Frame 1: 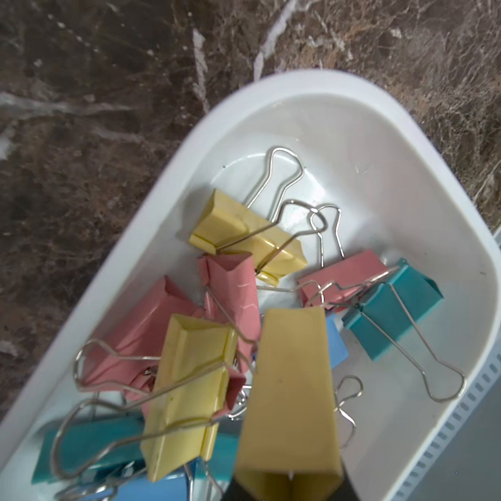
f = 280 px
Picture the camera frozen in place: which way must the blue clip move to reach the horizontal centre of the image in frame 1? left
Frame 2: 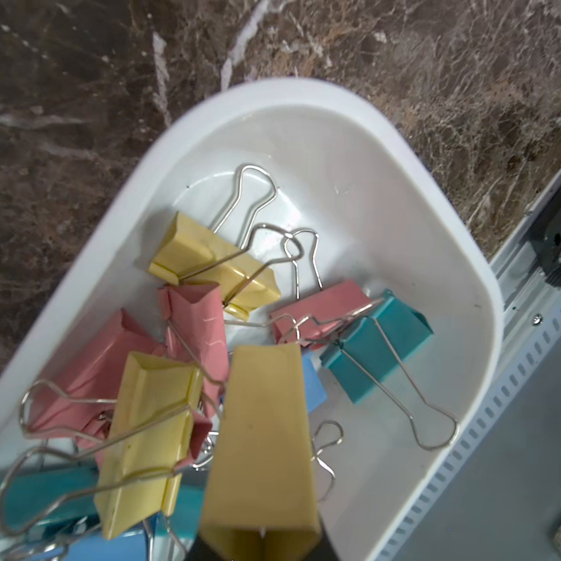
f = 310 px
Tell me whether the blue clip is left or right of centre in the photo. right
